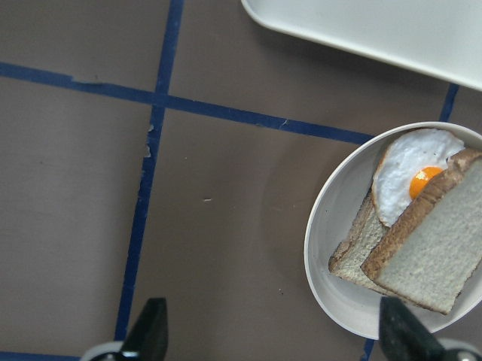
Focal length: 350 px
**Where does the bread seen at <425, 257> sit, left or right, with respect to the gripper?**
Right

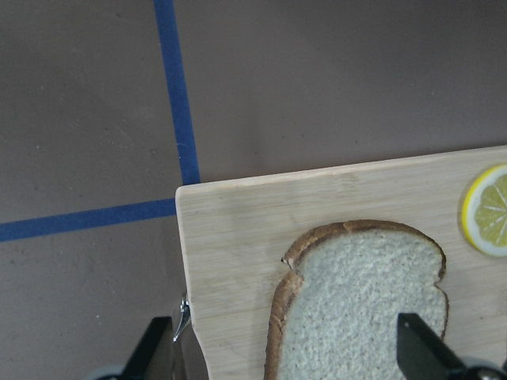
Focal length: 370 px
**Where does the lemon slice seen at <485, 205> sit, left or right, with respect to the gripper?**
Right

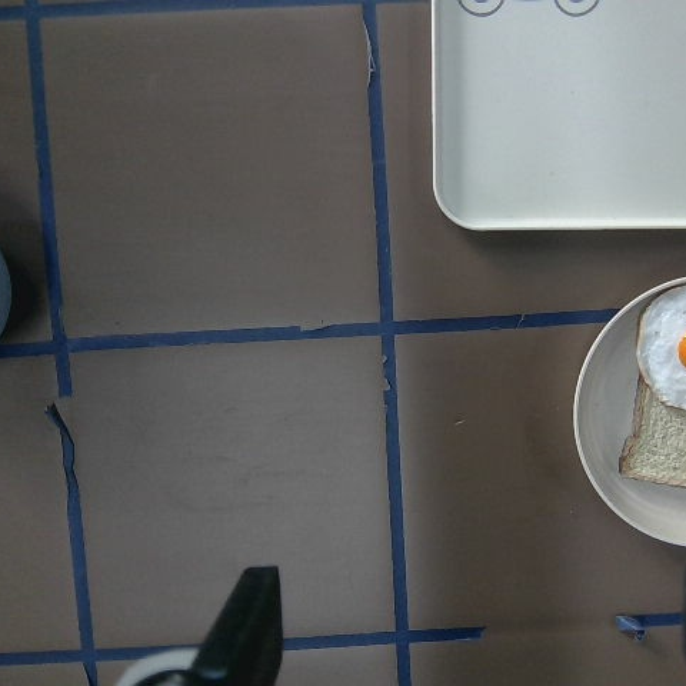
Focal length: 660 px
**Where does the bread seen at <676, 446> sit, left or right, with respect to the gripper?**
Right

